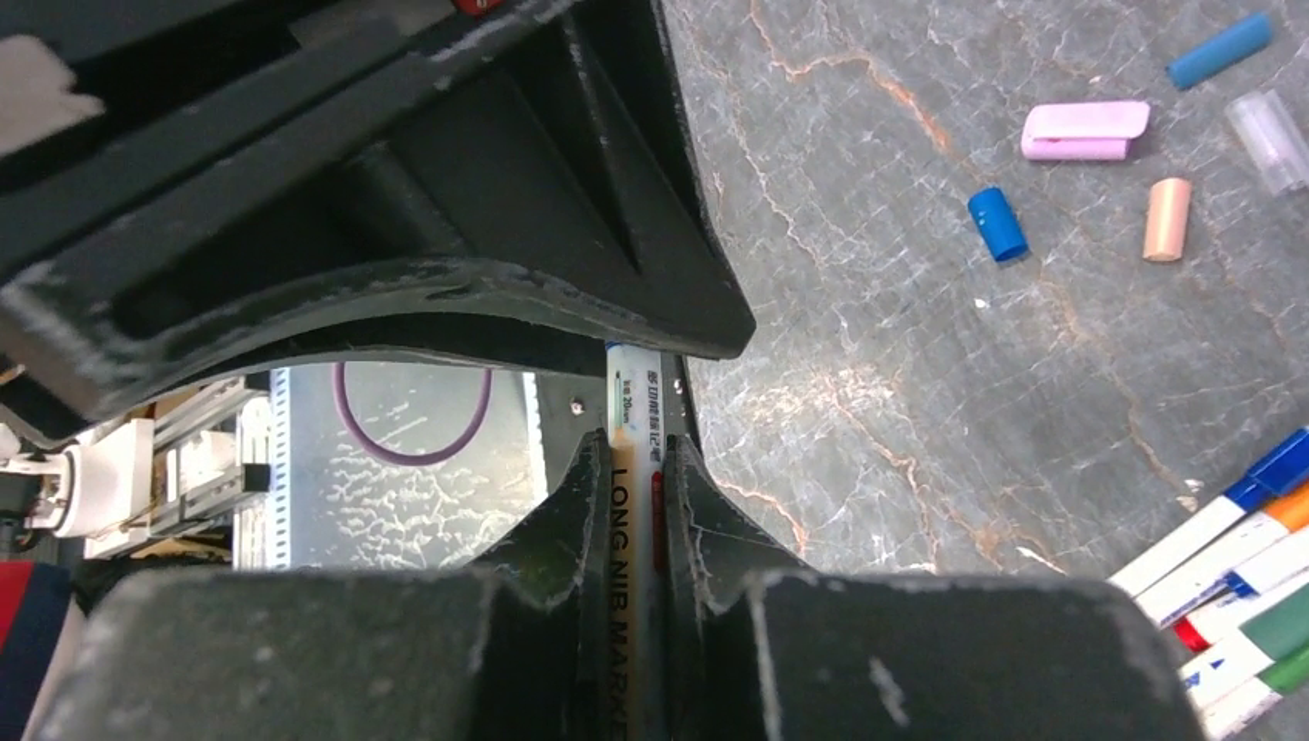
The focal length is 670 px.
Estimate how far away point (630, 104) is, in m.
0.124
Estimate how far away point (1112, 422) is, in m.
0.269
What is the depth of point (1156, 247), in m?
0.260
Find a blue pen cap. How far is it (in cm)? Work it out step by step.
Pixel: (988, 204)
Opposite edges: (980, 191), (1014, 259)
Size in pixels = √((1014 - 980)² + (259 - 191)²) = 76 px
True size ≈ 3.4 cm
Depth = focal length × true size / size in pixels = 670 × 3.4 / 76 = 30.0 cm
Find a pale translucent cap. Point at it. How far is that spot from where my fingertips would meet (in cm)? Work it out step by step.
Where the fingertips would meet: at (643, 448), depth ≈ 15.0 cm
Pale translucent cap: at (1257, 111), depth ≈ 24.8 cm
Ahead = object depth - fingertip depth = 24.8 - 15.0 = 9.8 cm
Right of the fingertips ≈ 22.9 cm
Down from the fingertips ≈ -11.5 cm
Straight-line distance = √(ahead² + right² + down²) = √(9.8² + 22.9² + (-11.5)²) = 27.4 cm
